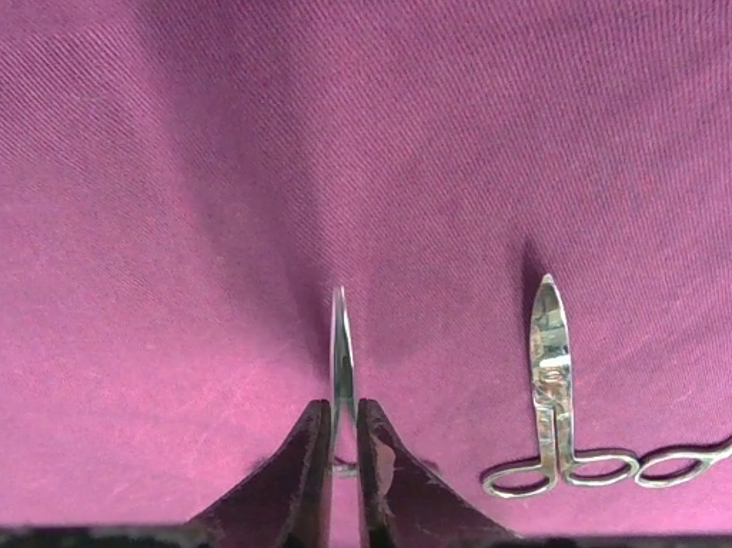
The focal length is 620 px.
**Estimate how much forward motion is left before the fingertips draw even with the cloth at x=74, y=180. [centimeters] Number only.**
0.9

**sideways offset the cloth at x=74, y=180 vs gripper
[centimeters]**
4.6 left

